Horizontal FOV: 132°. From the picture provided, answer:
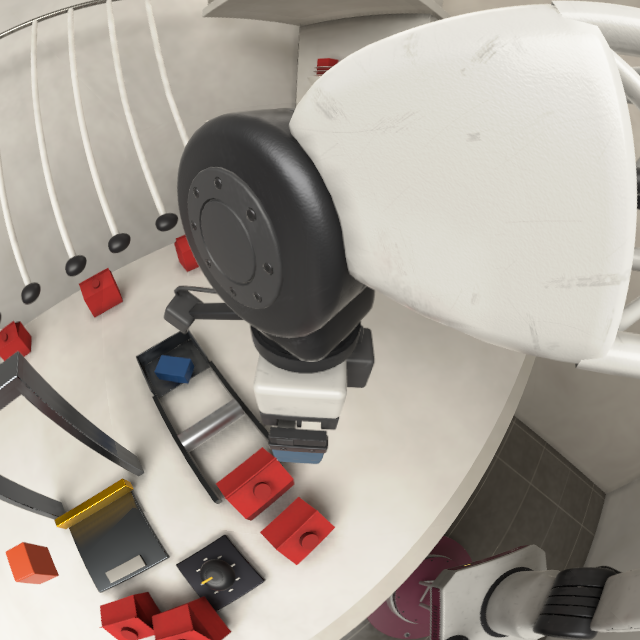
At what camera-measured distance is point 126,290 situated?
87.2 centimetres

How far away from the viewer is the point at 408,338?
0.790 meters

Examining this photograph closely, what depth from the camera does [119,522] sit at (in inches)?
14.15

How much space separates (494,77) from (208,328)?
0.829 m

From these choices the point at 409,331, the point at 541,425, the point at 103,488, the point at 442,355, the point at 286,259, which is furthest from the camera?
the point at 541,425

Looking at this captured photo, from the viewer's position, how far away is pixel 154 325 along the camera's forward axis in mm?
763

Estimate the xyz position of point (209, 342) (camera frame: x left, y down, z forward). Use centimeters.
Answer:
(31.0, 6.3, 73.6)

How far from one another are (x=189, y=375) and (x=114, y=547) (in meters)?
0.465

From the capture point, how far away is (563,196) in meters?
0.030

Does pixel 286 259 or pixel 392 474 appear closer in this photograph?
pixel 286 259

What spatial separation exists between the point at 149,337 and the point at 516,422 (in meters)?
2.006

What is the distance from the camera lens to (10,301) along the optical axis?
2.876ft

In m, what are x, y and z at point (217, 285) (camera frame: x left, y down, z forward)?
(0.047, -0.016, 0.120)

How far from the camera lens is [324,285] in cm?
7.7

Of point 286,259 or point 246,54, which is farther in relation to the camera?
point 246,54

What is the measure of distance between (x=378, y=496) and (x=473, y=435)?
287 millimetres

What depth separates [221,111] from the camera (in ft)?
4.166

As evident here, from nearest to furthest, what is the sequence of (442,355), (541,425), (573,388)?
(442,355)
(573,388)
(541,425)

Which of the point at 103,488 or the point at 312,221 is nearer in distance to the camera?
the point at 312,221

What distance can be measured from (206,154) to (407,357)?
74.0cm

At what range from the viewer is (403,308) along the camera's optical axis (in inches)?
34.70

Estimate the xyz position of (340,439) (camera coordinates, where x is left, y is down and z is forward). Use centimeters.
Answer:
(-4.5, 26.3, 57.0)

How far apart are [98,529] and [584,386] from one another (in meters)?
2.005
